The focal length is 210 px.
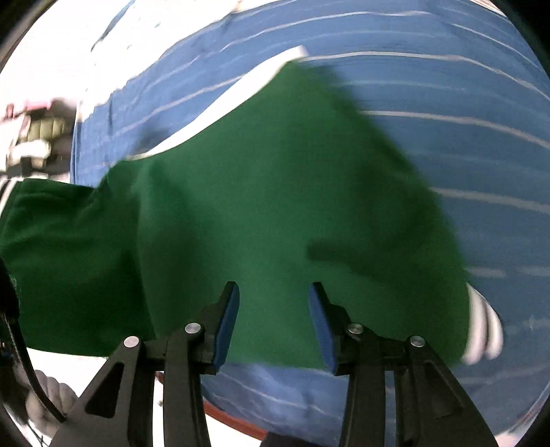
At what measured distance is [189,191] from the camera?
0.187m

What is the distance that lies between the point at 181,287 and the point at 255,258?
9.4cm

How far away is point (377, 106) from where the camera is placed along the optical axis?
0.355 feet

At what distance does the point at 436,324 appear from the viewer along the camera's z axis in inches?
4.25

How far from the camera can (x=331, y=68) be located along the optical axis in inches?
4.52

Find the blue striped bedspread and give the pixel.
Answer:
[463,102]

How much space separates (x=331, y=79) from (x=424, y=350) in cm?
16.9

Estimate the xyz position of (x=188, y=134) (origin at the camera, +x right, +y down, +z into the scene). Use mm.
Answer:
(-85, -101, 187)

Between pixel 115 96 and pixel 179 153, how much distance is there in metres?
0.320

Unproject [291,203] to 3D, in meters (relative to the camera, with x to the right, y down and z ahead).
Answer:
(0.013, -0.021, 0.145)

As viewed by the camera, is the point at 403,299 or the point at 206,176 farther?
the point at 206,176

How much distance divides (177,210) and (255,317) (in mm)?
125

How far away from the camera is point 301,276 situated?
0.493ft

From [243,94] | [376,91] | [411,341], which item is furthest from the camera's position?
[243,94]

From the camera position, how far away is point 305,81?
12.6 centimetres

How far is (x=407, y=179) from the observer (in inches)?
4.31

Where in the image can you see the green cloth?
[275, 206]

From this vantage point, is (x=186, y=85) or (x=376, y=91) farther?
(x=186, y=85)

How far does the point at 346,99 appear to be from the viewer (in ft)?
0.383
